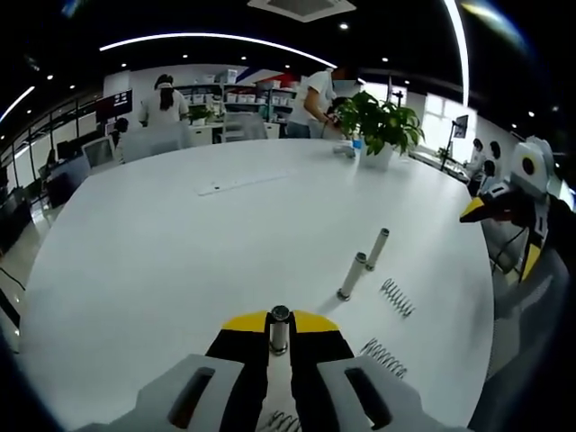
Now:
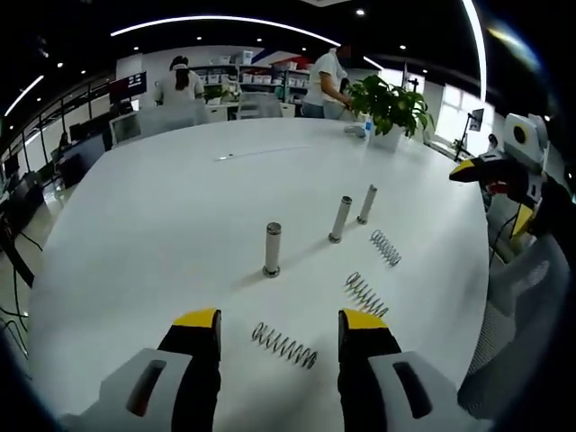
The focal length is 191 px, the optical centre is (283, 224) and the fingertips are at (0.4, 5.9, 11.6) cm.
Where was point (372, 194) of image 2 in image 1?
[383, 238]
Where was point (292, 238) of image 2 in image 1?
[295, 294]
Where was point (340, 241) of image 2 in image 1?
[350, 298]
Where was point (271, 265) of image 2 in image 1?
[278, 343]
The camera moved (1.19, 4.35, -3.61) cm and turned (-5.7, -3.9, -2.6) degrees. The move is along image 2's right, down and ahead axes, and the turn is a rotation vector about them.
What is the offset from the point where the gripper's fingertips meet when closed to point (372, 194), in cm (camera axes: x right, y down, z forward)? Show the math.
Same point in image 1: (383, 238)
Lens distortion: too large to triangulate
Depth ≈ 23.1 cm
Right of the camera ≈ 11.7 cm
Down from the camera ≈ -3.9 cm
Offset = (right, down, depth) − fingertips = (11.7, -3.9, 23.1) − (0.4, 5.9, 11.6) = (11.3, -9.8, 11.5) cm
Is that point where the fingertips would close? no
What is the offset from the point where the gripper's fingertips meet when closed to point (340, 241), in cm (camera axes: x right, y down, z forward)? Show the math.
Same point in image 1: (350, 298)
Lens distortion: too large to triangulate
Depth ≈ 22.7 cm
Right of the camera ≈ 7.0 cm
Down from the camera ≈ 2.1 cm
Offset = (right, down, depth) − fingertips = (7.0, 2.1, 22.7) − (0.4, 5.9, 11.6) = (6.6, -3.8, 11.1) cm
Is that point where the fingertips would close? no
